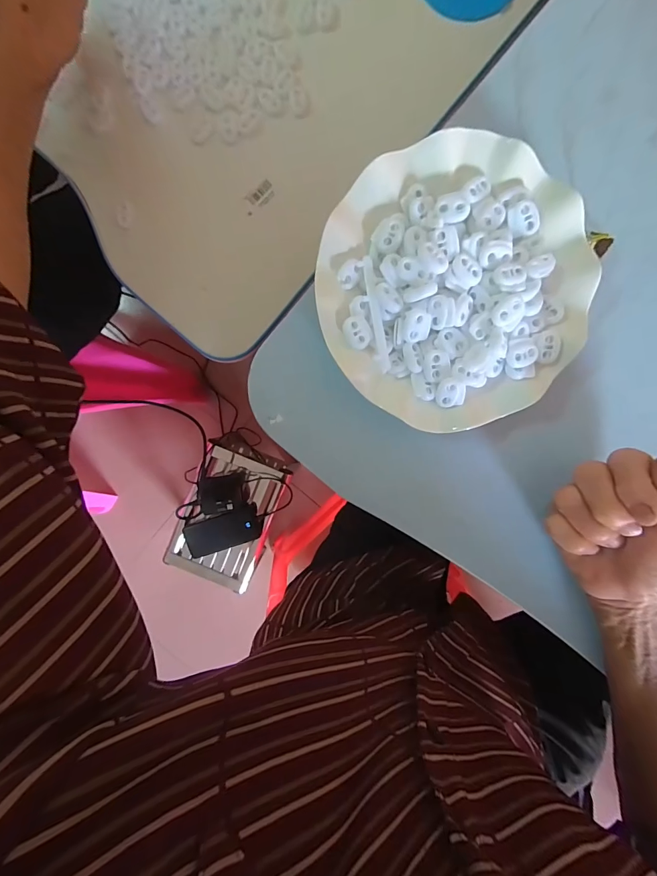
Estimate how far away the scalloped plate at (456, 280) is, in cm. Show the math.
Edge pixels: (456, 128), (456, 433)
True span ≈ 21.0 cm
Apparent span = 433 − 128 = 305 px
Focal length ≈ 370 px
Distance = focal length × true span ÷ apparent span = 370 × 21.0 ÷ 305 = 25.5 cm
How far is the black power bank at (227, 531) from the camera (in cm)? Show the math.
Edge pixels: (186, 544), (263, 518)
True span ≈ 17.6 cm
Apparent span = √((263 − 186)² + (544 − 518)²) = 81 px
Distance = focal length × true span ÷ apparent span = 370 × 17.6 ÷ 81 = 80.4 cm
